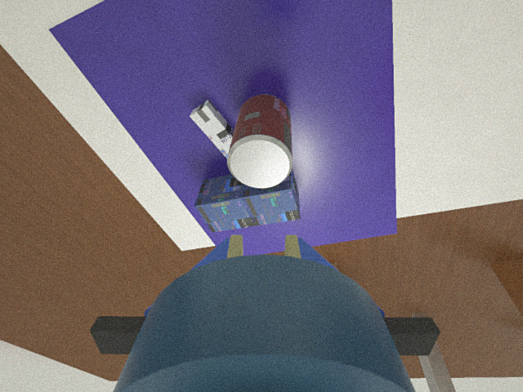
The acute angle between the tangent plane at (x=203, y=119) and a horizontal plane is 0 degrees.
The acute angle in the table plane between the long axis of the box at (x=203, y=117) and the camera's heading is 37 degrees.
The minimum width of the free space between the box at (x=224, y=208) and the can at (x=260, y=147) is 45 mm.
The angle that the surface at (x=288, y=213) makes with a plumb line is 90 degrees.
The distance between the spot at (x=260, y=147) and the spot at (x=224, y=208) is 163 mm.
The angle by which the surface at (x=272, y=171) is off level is 0 degrees.
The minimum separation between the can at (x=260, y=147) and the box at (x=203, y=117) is 11 mm.
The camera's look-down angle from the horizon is 46 degrees.
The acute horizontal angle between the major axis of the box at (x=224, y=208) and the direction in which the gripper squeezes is 17 degrees.
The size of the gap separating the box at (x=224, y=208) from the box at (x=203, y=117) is 25 mm.
